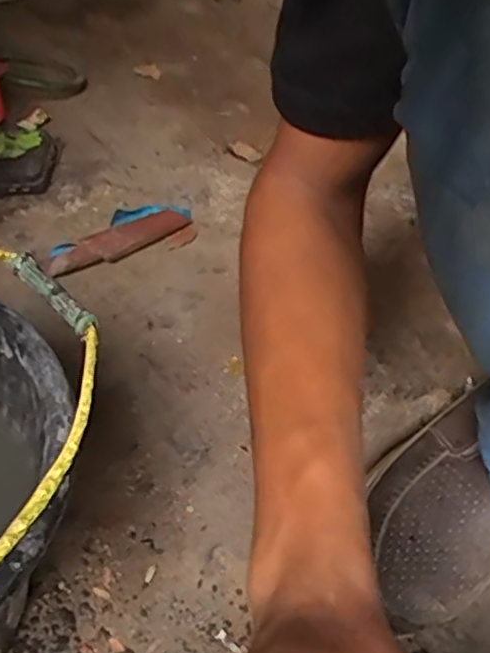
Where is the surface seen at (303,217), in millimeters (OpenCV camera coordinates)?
(32, -60, 357)

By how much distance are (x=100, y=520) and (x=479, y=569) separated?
29.6 centimetres

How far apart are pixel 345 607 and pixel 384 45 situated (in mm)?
244

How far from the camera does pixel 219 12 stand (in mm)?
1217

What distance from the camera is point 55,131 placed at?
2.760 feet

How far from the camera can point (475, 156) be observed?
0.199 m

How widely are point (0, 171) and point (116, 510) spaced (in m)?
0.448

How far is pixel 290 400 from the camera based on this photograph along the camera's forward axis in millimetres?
300

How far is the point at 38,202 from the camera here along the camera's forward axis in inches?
30.42

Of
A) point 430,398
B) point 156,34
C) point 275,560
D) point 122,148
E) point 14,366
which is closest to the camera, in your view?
point 275,560

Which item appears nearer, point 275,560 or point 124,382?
point 275,560

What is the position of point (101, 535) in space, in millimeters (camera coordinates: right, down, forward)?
(-117, 170, 506)

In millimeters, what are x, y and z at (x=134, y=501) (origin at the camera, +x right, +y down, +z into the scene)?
(-94, 148, 529)

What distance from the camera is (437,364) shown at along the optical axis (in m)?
0.626

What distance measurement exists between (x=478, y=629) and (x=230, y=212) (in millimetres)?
532

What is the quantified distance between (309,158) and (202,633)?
1.125 ft

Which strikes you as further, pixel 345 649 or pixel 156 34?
pixel 156 34

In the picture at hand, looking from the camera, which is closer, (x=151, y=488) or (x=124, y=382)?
(x=151, y=488)

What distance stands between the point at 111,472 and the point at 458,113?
441mm

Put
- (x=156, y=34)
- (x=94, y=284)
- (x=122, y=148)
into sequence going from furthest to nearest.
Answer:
(x=156, y=34), (x=122, y=148), (x=94, y=284)

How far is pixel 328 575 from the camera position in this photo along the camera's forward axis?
0.795 feet

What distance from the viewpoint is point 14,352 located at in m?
0.392

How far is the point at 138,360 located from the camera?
2.056 feet
